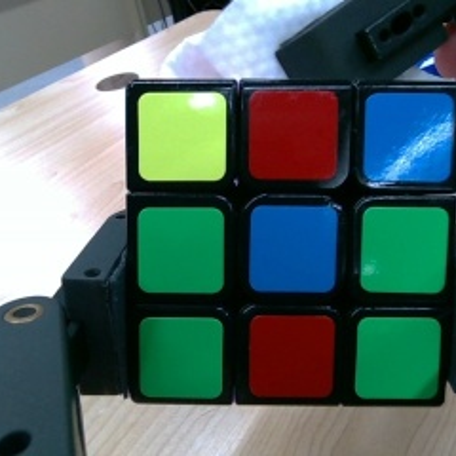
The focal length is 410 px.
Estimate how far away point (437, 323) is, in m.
0.079
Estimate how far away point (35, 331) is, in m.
0.066
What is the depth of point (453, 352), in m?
0.080
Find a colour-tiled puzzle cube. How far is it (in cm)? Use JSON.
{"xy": [291, 175], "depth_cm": 7.8}
